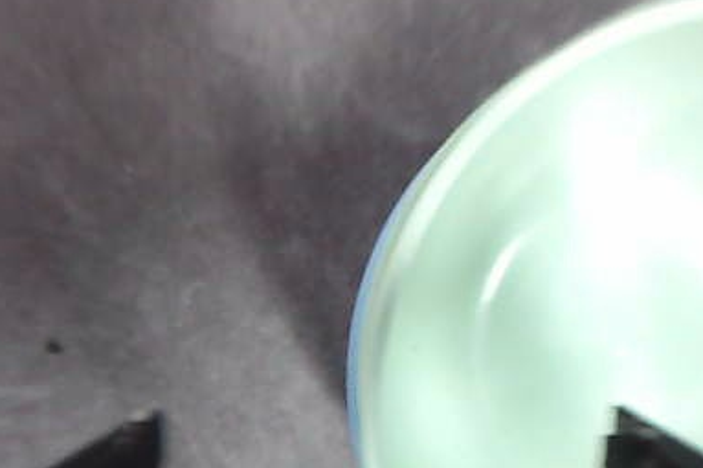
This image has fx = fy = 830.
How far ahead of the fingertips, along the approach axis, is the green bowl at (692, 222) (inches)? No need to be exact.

4 in more.

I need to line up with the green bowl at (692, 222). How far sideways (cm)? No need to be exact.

8 cm right, more or less.

